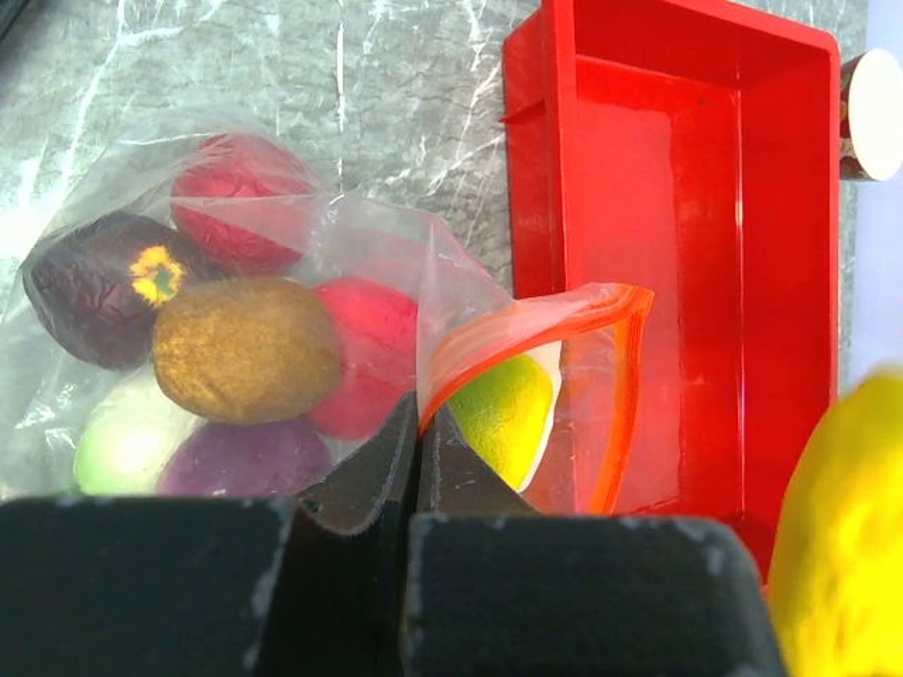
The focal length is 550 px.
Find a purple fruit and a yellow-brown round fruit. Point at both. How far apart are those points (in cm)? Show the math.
Purple fruit: pixel (271, 459), depth: about 23.5 cm
Yellow-brown round fruit: pixel (246, 353), depth: about 23.8 cm
Offset across the image: about 4.7 cm
Depth offset = 23.8 - 23.5 = 0.3 cm
Total distance = sqrt(offset across the image^2 + depth offset^2) = sqrt(4.7^2 + 0.3^2) = 4.7 cm
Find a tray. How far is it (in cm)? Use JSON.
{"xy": [672, 126], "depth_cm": 45.0}
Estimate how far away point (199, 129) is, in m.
0.284
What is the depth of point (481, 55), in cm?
36.3
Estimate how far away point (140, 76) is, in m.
0.269
